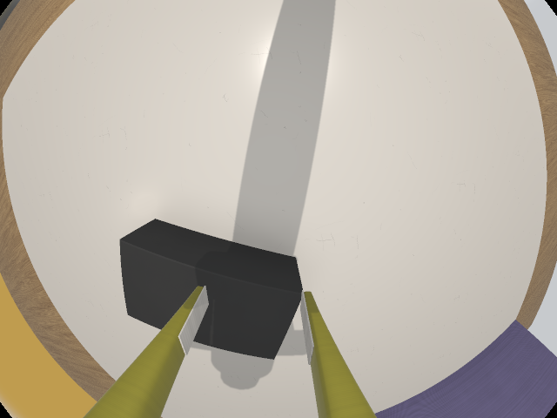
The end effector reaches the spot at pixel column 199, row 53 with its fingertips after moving 5.2 cm to the left, 17.1 cm up and 6.6 cm forward.
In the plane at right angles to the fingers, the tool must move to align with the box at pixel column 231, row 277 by 1.5 cm to the left and 0.6 cm up.
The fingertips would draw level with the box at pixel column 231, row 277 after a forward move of 1.4 cm.
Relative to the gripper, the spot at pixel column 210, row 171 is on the left.
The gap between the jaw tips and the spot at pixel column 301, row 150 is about 11.1 cm.
